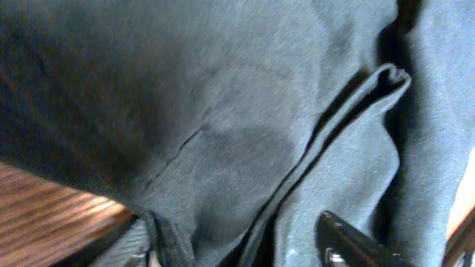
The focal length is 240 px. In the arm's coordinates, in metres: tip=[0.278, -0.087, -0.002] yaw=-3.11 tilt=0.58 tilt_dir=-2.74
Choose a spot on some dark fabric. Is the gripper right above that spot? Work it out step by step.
Dark fabric: pixel (236, 114)
Spot straight below the gripper: (234, 218)
Error right in the image ≈ 0.001 m
Error up in the image ≈ 0.041 m
Image right, in the arm's axes = (cos(yaw), sin(yaw)) = (cos(-3.11), sin(-3.11)) = (-1.000, -0.032)
Image up, in the arm's axes = (-sin(yaw), cos(yaw)) = (0.032, -1.000)
Move = error right * image right + error up * image up = 0.001 * (-1.000, -0.032) + 0.041 * (0.032, -1.000) = (0.000, -0.041) m
Target = tip + move = (0.278, -0.087) + (0.000, -0.041) = (0.278, -0.128) m
Length of the move = sqrt(0.000^2 + (-0.041)^2) = 0.041 m
Lined up (within 0.02 m)? 0.041 >= 0.02, so no
